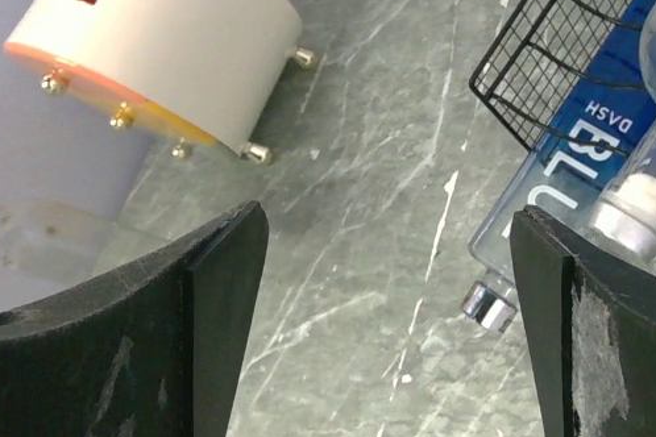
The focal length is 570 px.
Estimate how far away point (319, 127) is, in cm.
62.8
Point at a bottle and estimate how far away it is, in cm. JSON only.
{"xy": [49, 238], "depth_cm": 48.0}
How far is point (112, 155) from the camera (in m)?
0.784
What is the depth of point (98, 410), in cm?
7.1
